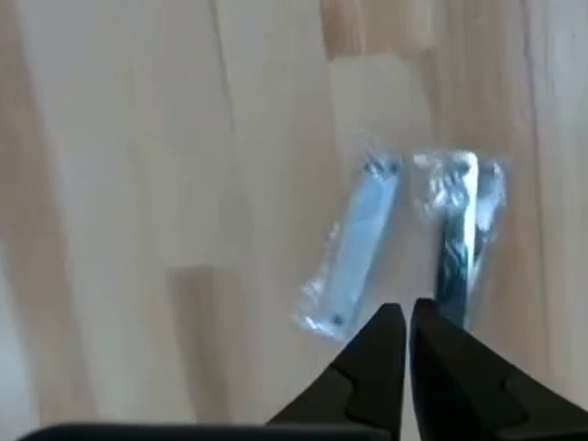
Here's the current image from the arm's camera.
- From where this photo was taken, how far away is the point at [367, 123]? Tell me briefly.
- The camera sees the point at [367, 123] at a depth of 20.0 cm.
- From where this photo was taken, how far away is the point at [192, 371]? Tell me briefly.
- The camera sees the point at [192, 371] at a depth of 24.0 cm.
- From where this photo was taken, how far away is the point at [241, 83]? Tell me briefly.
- The camera sees the point at [241, 83] at a depth of 21.4 cm.
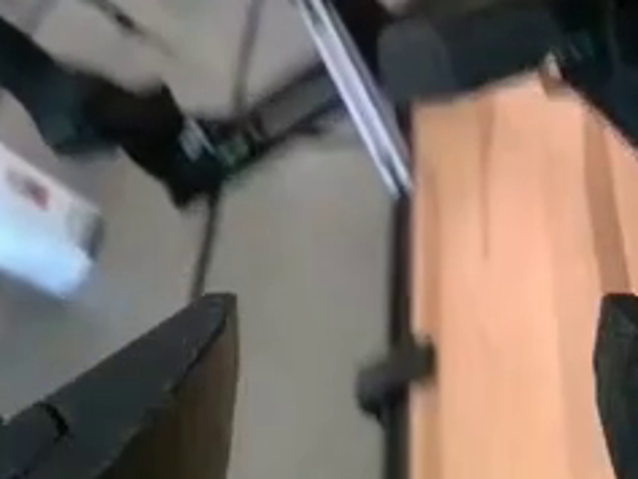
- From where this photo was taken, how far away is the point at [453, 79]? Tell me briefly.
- The camera sees the point at [453, 79] at a depth of 21.6 cm.
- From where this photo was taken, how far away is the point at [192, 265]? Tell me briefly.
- The camera sees the point at [192, 265] at a depth of 248.5 cm.
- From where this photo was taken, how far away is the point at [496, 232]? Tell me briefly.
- The camera sees the point at [496, 232] at a depth of 51.8 cm.
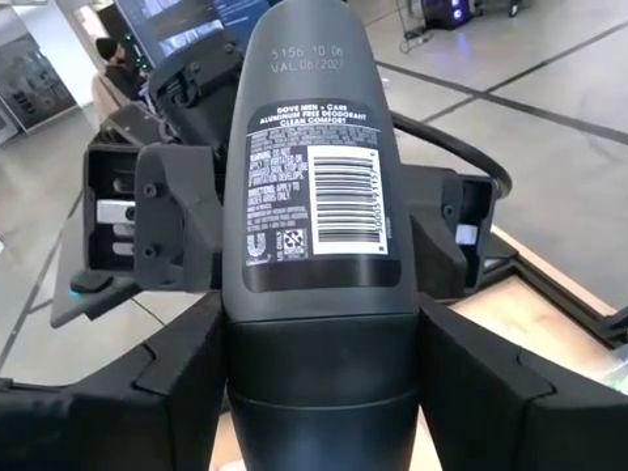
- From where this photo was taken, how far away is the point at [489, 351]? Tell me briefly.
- The camera sees the point at [489, 351] at a depth of 7.6 cm.
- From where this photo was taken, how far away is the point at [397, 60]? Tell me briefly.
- The camera sees the point at [397, 60] at a depth of 414.4 cm.
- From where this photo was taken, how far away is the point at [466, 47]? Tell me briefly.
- The camera sees the point at [466, 47] at a depth of 376.5 cm.
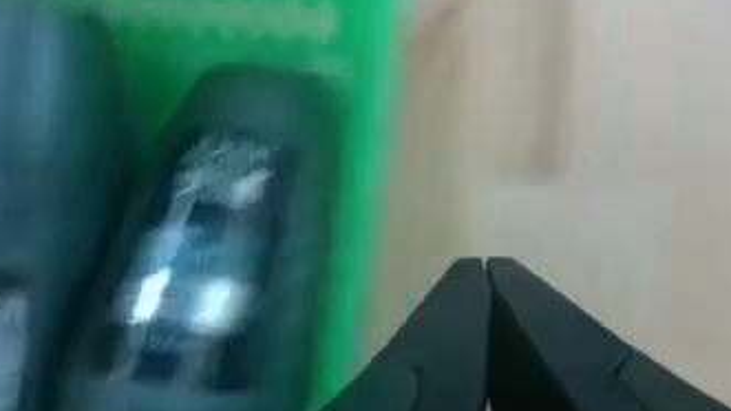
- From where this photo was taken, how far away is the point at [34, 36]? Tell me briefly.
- The camera sees the point at [34, 36] at a depth of 13.5 cm.
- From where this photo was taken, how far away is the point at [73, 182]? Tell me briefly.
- The camera sees the point at [73, 182] at a depth of 14.2 cm.
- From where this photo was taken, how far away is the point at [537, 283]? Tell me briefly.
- The camera sees the point at [537, 283] at a depth of 9.5 cm.
